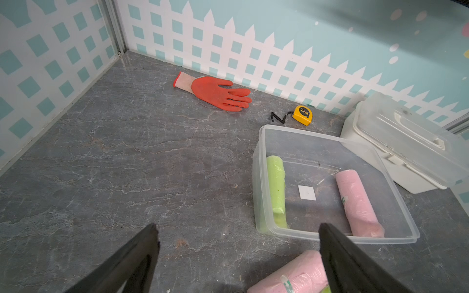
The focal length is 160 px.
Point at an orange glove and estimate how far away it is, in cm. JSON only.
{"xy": [230, 100], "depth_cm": 48.6}
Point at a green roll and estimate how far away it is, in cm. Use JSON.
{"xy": [276, 171], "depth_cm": 33.9}
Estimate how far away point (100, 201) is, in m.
0.28
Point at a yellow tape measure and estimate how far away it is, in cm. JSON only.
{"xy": [302, 115], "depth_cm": 50.7}
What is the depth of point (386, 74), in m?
0.52
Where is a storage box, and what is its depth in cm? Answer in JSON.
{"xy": [315, 155], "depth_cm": 43.0}
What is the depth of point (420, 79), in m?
0.52
